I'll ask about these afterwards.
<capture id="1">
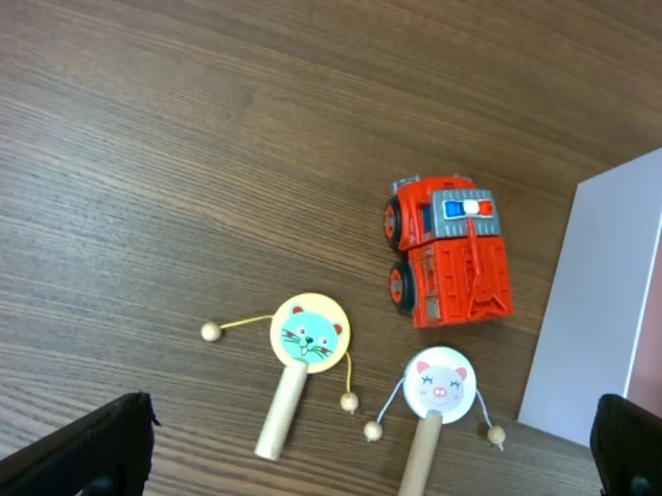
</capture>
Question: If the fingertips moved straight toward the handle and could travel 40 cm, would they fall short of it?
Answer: No

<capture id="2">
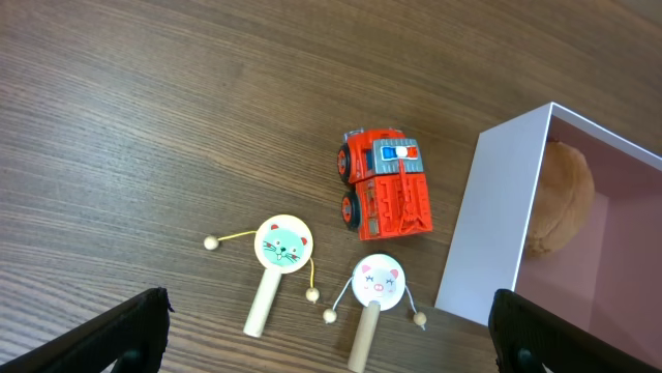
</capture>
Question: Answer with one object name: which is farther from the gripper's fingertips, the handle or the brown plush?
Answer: The brown plush

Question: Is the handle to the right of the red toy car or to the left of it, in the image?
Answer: Left

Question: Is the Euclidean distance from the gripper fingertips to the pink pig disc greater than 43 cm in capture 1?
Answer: No

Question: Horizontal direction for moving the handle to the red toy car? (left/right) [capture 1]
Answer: Right

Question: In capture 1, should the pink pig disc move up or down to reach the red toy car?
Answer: Up

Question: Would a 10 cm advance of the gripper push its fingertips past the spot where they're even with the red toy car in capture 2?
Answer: No

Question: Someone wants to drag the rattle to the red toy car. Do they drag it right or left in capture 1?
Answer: Right

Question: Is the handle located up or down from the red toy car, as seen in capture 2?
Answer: Down

